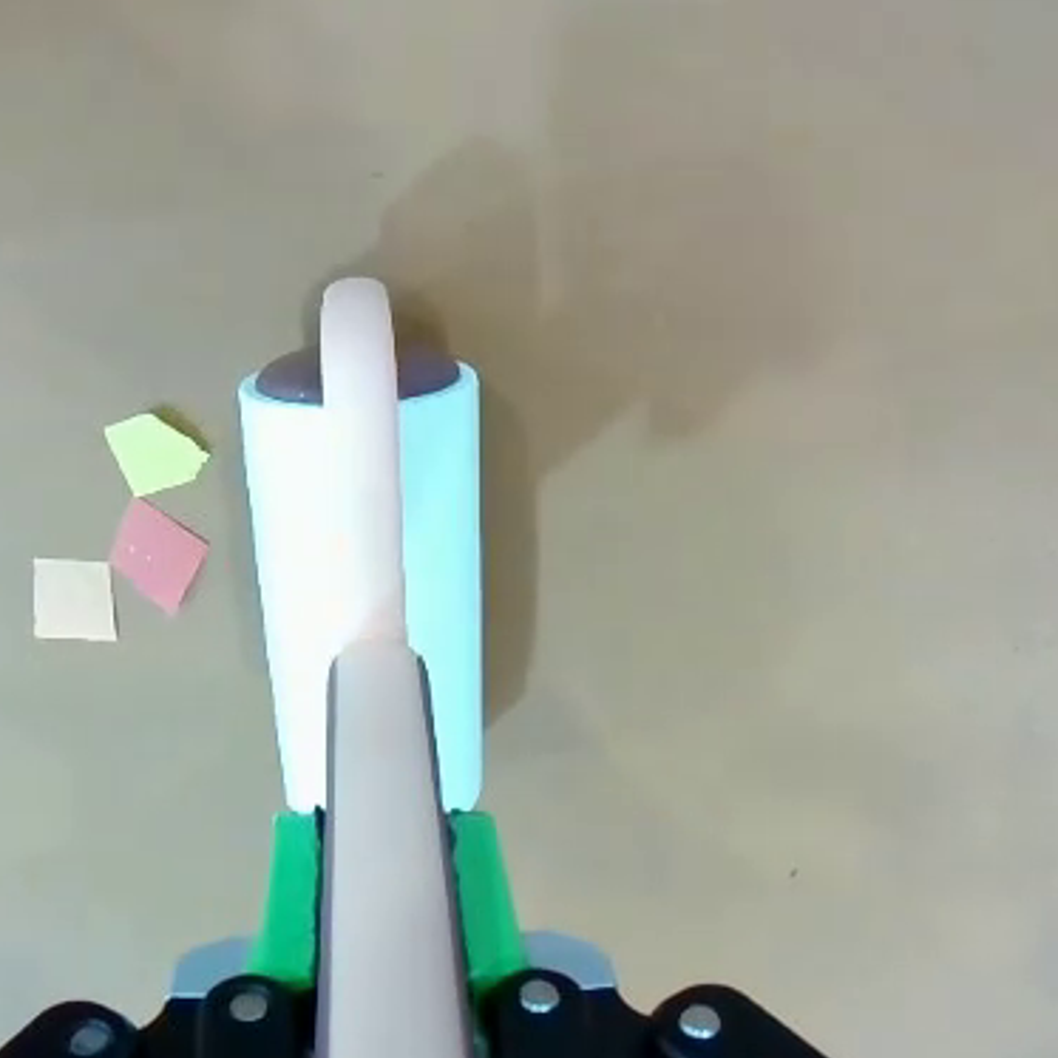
Query: Hey, which is nearer the camera, the roller or the scraps?
Options: the scraps | the roller
Result: the roller
Query: How wide is the scraps, so I know how far to open the claw, in centimetres?
Result: 2.6 centimeters
Query: For the log: distance between the scraps located at [137, 534] and the roller located at [364, 582]?
Options: 10.2 centimeters | 35.7 centimeters | 19.1 centimeters | 66.8 centimeters
Result: 10.2 centimeters
